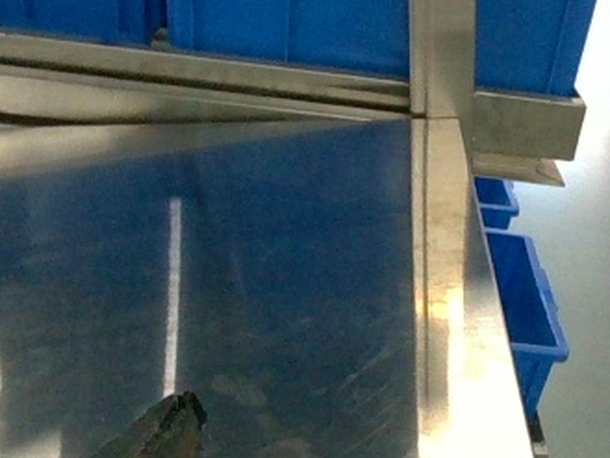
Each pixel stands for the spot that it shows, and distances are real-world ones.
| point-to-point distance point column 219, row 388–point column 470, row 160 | 358 millimeters |
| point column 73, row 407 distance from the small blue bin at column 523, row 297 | 932 millimeters |
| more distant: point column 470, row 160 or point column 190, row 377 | Point column 470, row 160 |
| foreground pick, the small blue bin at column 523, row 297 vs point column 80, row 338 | Point column 80, row 338 |
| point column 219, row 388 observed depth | 427 millimeters |
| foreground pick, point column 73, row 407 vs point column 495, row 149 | Point column 73, row 407 |
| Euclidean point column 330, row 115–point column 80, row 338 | 400 millimeters |
